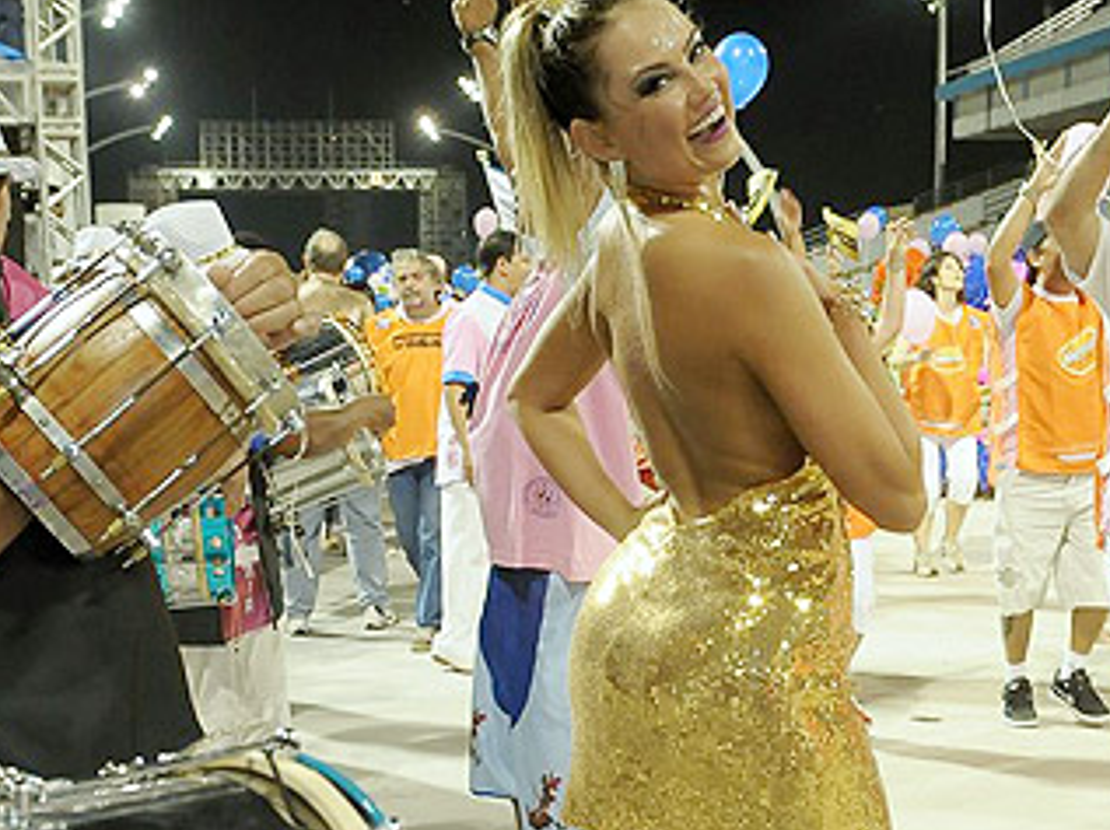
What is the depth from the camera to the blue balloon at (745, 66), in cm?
910.2
